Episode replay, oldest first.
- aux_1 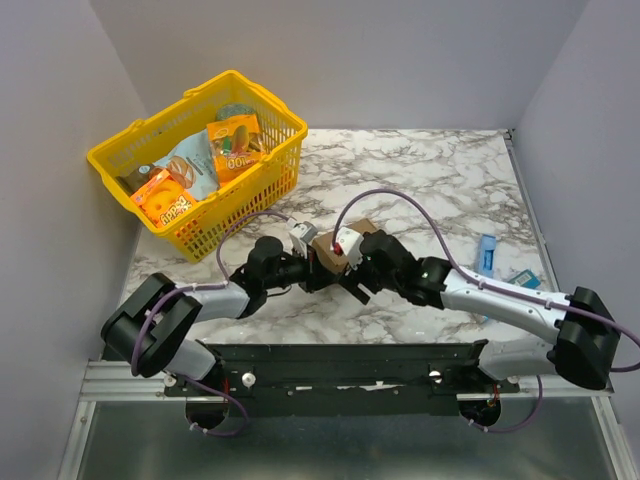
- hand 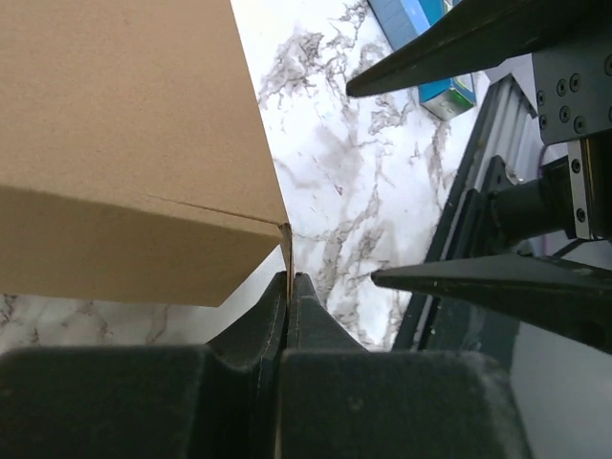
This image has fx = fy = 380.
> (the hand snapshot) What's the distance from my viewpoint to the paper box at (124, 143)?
That's 10.0 centimetres.
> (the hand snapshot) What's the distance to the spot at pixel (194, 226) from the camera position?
Approximately 10.3 centimetres.
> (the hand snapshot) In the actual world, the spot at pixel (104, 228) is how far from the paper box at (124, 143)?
Roughly 2.4 centimetres in a straight line.
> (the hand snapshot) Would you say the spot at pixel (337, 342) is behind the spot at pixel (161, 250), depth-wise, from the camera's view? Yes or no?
no
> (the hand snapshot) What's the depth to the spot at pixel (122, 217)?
9.3 centimetres, roughly.
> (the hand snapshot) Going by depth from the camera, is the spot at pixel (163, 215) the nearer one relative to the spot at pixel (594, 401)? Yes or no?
yes
